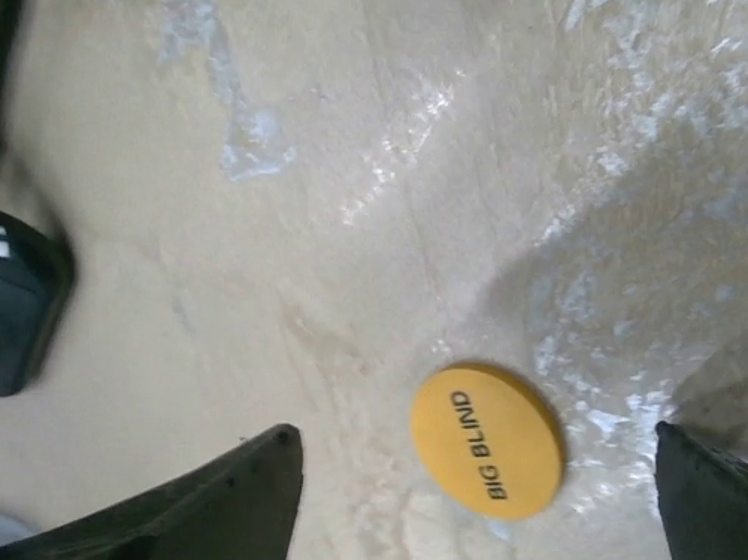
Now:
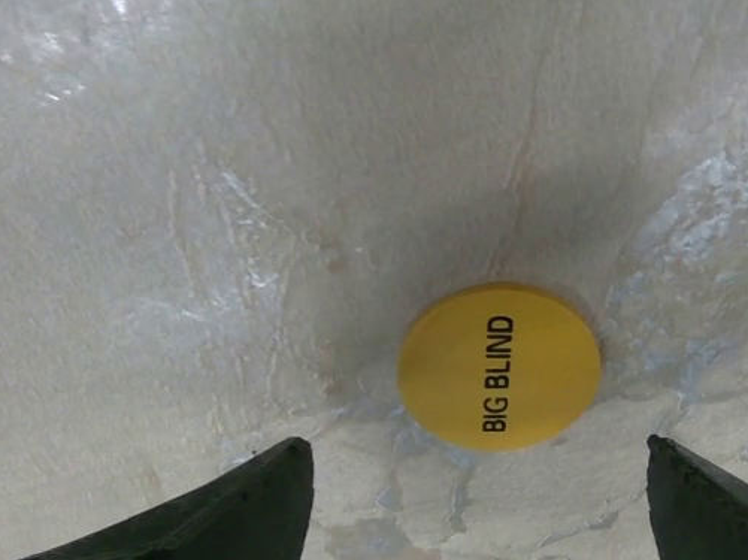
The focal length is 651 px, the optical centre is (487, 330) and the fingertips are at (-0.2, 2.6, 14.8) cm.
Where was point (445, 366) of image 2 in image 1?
[441, 441]
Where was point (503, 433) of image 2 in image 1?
[508, 501]
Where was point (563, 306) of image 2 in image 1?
[501, 380]
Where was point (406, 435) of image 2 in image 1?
[452, 507]
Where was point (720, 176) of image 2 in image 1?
[563, 239]
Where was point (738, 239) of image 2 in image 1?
[612, 290]
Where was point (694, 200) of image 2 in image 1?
[557, 266]
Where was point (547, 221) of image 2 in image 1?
[463, 308]
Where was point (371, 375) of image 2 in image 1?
[410, 453]
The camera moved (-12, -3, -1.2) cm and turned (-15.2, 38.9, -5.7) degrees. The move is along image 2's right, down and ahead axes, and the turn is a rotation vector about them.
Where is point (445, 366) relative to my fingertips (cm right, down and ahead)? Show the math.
Match in image 1: (441, 441)
Lens distortion: small
With the camera's turn undone = (441, 441) rotated by (15.2, -38.9, 5.7) degrees = (-124, 232)
Parallax in x = -124 - 445 = -569 px
Pixels from centre = -124 - 487 = -611 px
Depth = (focal length * move right - pixels from centre * move ahead) / parallax = (651 * (-12) - (-611) * (-1.2)) / (-569) = (-7812 - 733.2) / (-569) = -8545.2 / (-569) = 15.0 cm
Right of the camera = (x - centre x) * depth / focal length = (445 - 487) * 15.0 / 651 = -1.0 cm
Down from the camera = (y - centre y) * depth / focal length = (366 - 330) * 15.0 / 651 = 0.8 cm
Offset = (right, down, depth) - fingertips = (-1.0, 0.8, 15.0) - (-0.2, 2.6, 14.8) = (-0.8, -1.8, 0.2) cm
If I closed now, would that point be between the fingertips? maybe
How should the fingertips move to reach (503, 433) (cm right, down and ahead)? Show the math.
Match in image 1: (508, 501)
Lens distortion: small
With the camera's turn undone = (508, 501) rotated by (15.2, -38.9, 5.7) degrees = (-11, 313)
Parallax in x = -11 - 503 = -514 px
Pixels from centre = -11 - 487 = -498 px
Depth = (focal length * move right - pixels from centre * move ahead) / parallax = (651 * (-12) - (-498) * (-1.2)) / (-514) = (-7812 - 597.6) / (-514) = -8409.6 / (-514) = 16.4 cm
Right of the camera = (x - centre x) * depth / focal length = (503 - 487) * 16.4 / 651 = 0.4 cm
Down from the camera = (y - centre y) * depth / focal length = (433 - 330) * 16.4 / 651 = 2.6 cm
Offset = (right, down, depth) - fingertips = (0.4, 2.6, 16.4) - (-0.2, 2.6, 14.8) = (0.6, 0.0, 1.6) cm
If I closed now, would that point be between the fingertips? maybe
